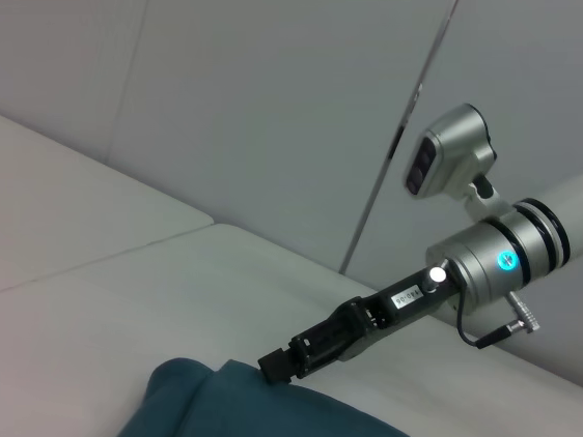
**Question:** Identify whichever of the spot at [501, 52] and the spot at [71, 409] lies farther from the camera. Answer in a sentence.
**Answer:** Between the spot at [501, 52] and the spot at [71, 409], the greater distance from the camera belongs to the spot at [501, 52].

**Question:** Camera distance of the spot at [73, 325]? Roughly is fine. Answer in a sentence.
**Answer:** Measured from the camera, the spot at [73, 325] is 475 millimeters away.

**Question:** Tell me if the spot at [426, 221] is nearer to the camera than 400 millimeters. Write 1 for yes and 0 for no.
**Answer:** 0

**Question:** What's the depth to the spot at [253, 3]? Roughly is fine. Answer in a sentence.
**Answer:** The spot at [253, 3] lies at roughly 810 millimeters from the camera.

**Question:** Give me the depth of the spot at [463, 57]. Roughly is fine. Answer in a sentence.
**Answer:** The spot at [463, 57] appears at a camera distance of 738 millimeters.

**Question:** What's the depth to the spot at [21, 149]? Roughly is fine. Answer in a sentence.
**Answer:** The spot at [21, 149] is at a depth of 835 millimeters.

